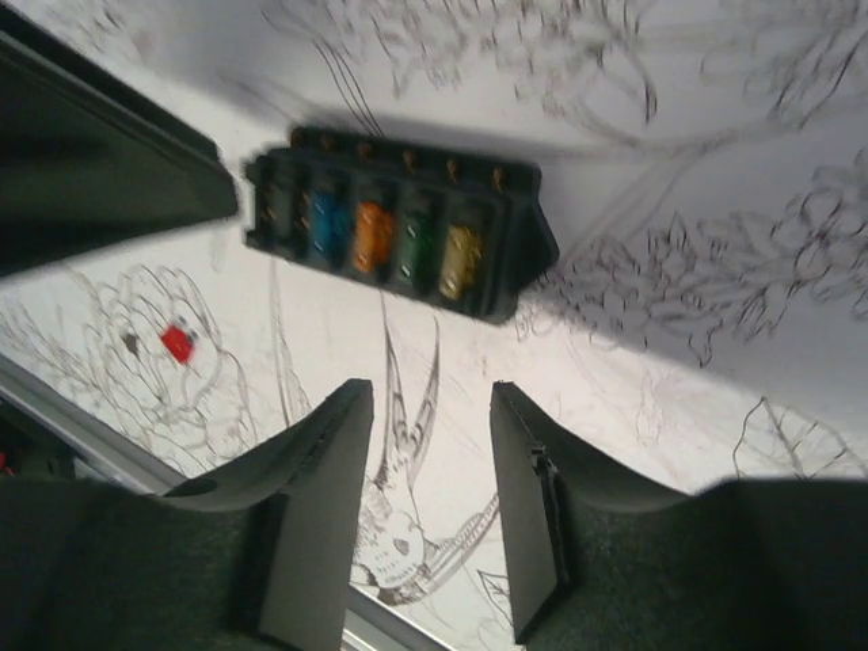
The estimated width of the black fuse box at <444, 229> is 48 millimeters.
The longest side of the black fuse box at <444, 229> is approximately 102 millimeters.
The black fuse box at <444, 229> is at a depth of 153 millimeters.
